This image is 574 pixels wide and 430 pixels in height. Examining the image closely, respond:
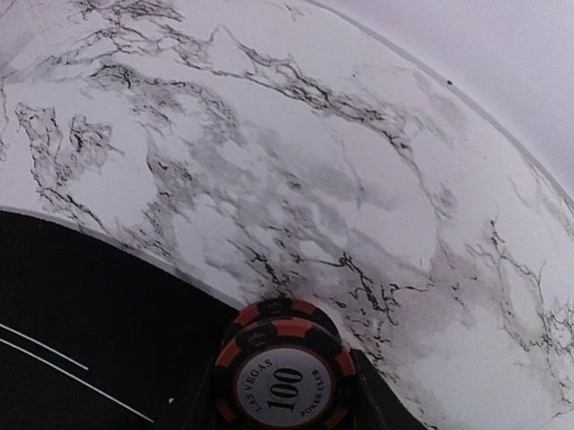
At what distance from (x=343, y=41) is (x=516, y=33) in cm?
11.5

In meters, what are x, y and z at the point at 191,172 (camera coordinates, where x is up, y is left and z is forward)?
(0.016, 0.035, 0.119)

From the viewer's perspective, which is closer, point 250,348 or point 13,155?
point 250,348

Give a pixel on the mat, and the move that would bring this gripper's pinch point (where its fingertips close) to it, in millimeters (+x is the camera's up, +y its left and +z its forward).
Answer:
[82,305], offset (18, 73, -1)

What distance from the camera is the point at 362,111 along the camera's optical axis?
14.4 cm

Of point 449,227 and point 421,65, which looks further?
point 421,65

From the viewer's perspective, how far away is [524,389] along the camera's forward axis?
0.114 metres

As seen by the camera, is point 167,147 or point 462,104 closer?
point 167,147

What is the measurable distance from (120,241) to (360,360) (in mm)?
92

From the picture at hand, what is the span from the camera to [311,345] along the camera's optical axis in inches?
2.97

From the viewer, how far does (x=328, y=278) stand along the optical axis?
0.379 ft

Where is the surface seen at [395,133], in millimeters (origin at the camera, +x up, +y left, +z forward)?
(40, -58, 144)

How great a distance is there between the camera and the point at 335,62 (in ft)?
0.500

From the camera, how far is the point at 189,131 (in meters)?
0.124

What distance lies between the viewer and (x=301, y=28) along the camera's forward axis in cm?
15.7

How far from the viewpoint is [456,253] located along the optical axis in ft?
0.425

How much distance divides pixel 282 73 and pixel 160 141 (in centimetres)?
6.8

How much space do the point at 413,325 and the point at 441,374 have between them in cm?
2.9
